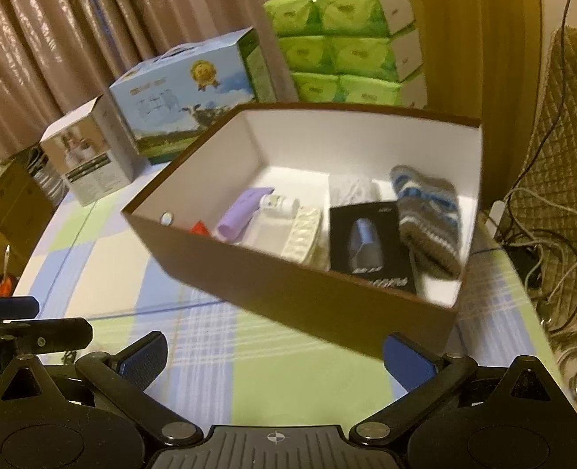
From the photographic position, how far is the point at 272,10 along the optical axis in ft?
1.741

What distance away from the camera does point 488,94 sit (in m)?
0.661

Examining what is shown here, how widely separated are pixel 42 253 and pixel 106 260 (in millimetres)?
232

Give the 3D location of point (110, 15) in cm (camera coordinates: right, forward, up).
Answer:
(-73.5, 103.1, 94.8)

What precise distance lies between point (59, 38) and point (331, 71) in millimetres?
1389

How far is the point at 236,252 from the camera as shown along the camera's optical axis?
0.258 m

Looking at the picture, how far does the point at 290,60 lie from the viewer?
0.609 metres

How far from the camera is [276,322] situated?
0.337 metres

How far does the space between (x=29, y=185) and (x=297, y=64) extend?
1.288 m

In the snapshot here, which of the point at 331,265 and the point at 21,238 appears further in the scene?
the point at 21,238

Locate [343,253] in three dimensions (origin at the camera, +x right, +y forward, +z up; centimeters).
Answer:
(5.3, 31.8, -1.8)

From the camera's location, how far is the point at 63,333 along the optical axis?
0.489 ft

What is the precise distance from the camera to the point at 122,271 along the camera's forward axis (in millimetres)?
452

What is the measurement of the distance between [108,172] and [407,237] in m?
0.581

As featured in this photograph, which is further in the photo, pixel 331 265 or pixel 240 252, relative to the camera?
pixel 331 265

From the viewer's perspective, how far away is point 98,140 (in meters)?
0.549

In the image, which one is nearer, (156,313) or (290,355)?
(290,355)

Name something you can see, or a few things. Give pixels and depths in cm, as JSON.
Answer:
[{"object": "box", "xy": [312, 303], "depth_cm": 25.6}]
